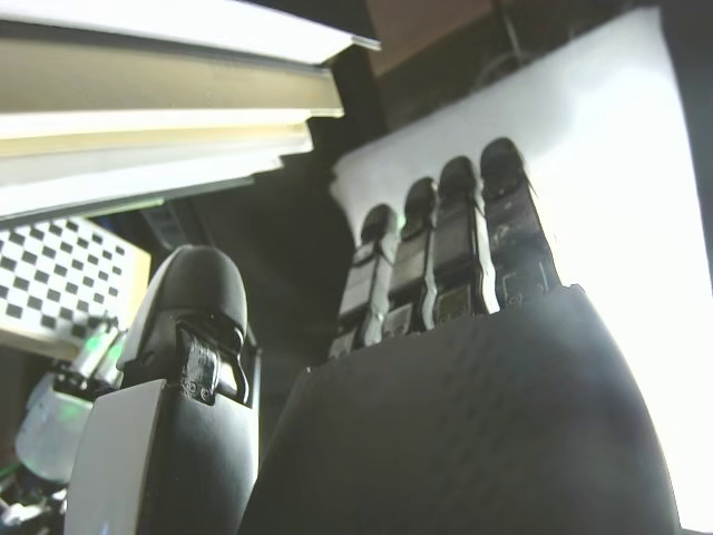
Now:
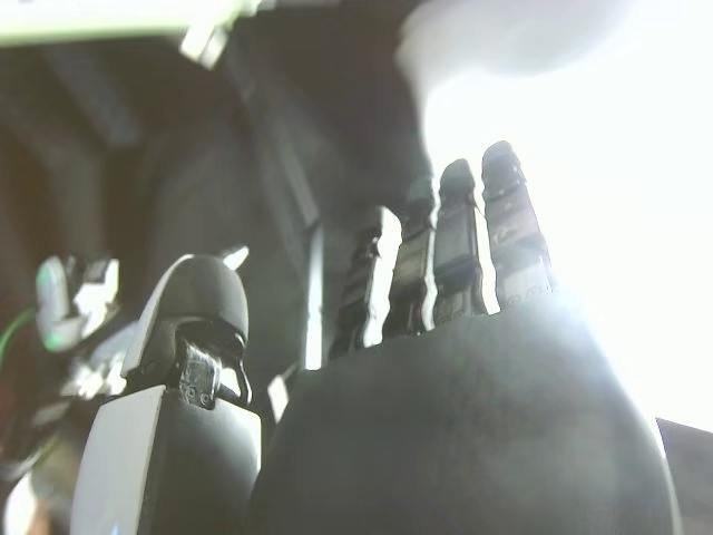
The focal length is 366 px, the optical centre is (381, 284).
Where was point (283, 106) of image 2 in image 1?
[225, 240]
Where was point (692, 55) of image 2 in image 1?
[558, 193]
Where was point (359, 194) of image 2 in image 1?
[301, 312]
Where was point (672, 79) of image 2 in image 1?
[547, 211]
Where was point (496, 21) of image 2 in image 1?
[404, 172]
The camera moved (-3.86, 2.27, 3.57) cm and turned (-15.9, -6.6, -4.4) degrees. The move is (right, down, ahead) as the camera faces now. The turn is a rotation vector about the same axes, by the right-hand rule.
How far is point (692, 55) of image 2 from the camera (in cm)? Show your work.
In image 1: (558, 193)
Lens distortion: too large to triangulate
Depth by eye ≈ 46.5 cm
